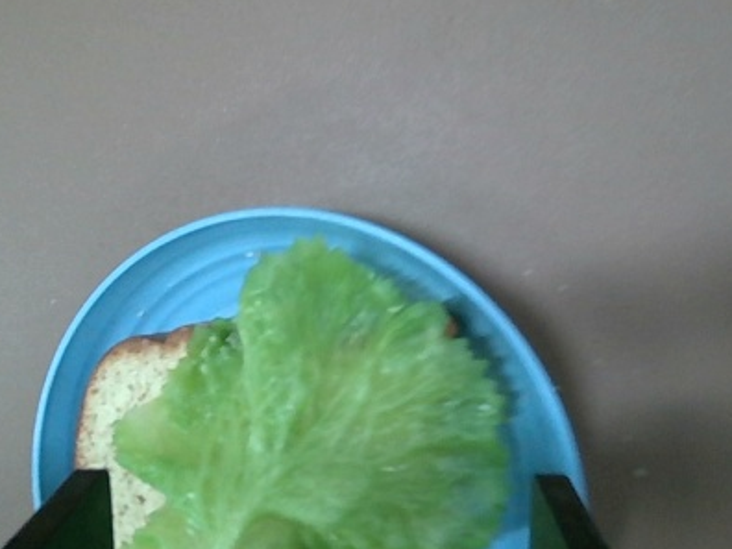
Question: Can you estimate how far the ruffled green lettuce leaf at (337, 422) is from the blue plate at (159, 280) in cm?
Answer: 9.3 cm

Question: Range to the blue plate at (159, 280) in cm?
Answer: 26.7 cm

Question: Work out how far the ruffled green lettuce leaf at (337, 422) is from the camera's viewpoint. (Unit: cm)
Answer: 21.9 cm

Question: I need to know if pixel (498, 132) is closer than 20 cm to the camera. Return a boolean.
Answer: false

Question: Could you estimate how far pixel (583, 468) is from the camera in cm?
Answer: 24.3 cm

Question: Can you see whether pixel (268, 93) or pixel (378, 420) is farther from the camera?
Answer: pixel (268, 93)

